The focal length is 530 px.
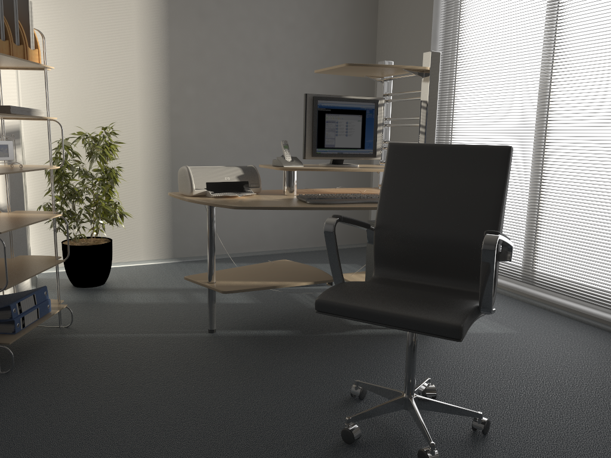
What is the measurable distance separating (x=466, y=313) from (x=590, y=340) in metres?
1.73

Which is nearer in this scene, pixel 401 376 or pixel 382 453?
pixel 382 453

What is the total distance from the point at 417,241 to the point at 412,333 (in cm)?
36

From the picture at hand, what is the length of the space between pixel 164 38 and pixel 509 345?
3326 mm

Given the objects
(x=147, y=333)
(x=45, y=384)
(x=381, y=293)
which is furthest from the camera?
(x=147, y=333)

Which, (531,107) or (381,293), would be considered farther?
(531,107)

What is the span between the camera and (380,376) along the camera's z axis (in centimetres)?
240

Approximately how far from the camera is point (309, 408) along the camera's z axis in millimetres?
2100

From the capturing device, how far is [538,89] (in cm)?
360

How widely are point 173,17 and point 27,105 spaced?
50.4 inches

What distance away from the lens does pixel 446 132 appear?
4430 millimetres

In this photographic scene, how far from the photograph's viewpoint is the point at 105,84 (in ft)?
13.2

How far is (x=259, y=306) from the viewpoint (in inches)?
131

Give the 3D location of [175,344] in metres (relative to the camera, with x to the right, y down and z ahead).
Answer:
(-0.67, 0.59, 2.71)

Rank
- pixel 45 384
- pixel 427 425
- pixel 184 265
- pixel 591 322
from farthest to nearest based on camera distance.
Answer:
pixel 184 265, pixel 591 322, pixel 45 384, pixel 427 425

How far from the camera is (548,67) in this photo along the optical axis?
11.1ft

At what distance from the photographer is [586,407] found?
7.09 feet

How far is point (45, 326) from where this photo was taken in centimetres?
291

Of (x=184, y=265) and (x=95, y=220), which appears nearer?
(x=95, y=220)

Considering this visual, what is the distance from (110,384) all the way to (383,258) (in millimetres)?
1275

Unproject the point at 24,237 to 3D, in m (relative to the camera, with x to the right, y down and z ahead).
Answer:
(-1.70, 0.05, 3.21)

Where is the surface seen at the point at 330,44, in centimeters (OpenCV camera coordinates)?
(22, -167, 478)

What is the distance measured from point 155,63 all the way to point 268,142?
1129mm
